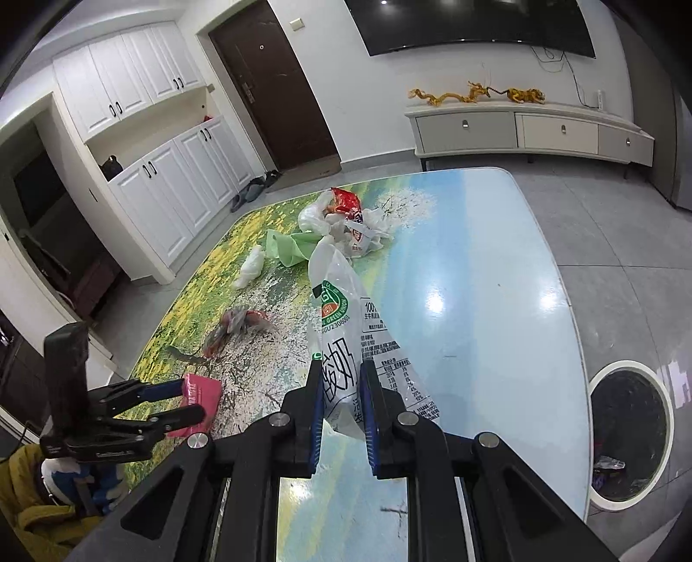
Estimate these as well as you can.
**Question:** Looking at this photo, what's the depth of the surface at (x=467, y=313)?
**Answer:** 21.2 cm

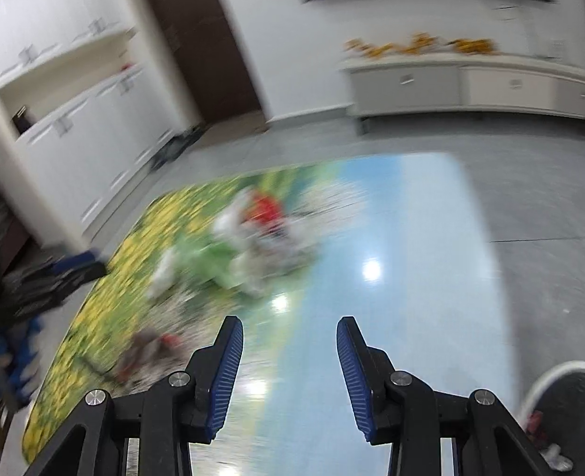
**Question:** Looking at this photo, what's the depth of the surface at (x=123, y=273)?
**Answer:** 41.6 cm

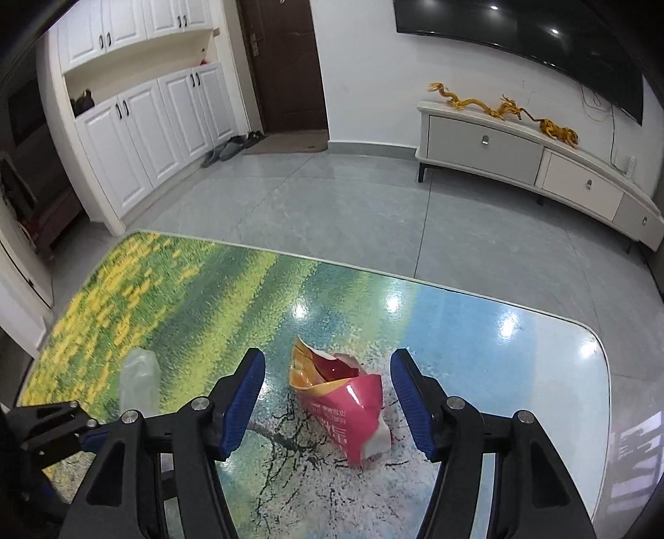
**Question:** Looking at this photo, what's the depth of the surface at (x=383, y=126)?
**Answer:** 129.4 cm

